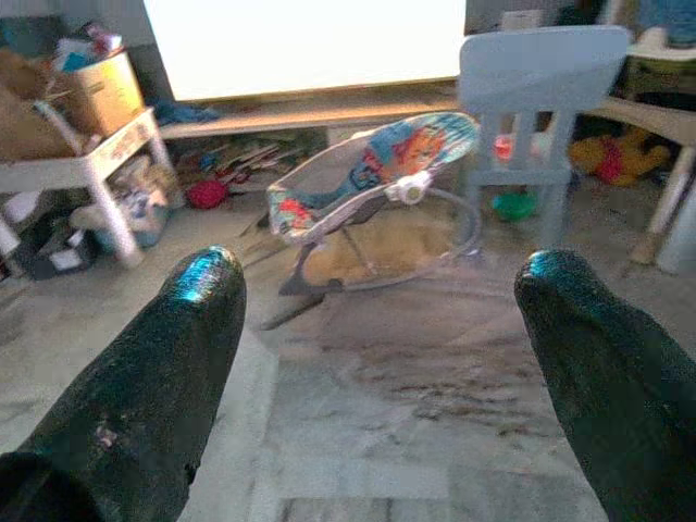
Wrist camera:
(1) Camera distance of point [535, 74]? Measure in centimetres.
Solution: From the viewpoint of this photo, point [535, 74] is 101.2 centimetres away.
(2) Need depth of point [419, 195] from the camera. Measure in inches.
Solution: The camera is separated from point [419, 195] by 44.3 inches.
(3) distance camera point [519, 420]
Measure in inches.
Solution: The camera is separated from point [519, 420] by 35.3 inches.
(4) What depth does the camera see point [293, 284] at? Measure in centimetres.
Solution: From the viewpoint of this photo, point [293, 284] is 119.7 centimetres away.
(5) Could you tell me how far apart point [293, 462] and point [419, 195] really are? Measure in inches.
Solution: The segment joining point [293, 462] and point [419, 195] has a length of 26.9 inches.
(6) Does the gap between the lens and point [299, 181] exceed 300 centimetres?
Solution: nope
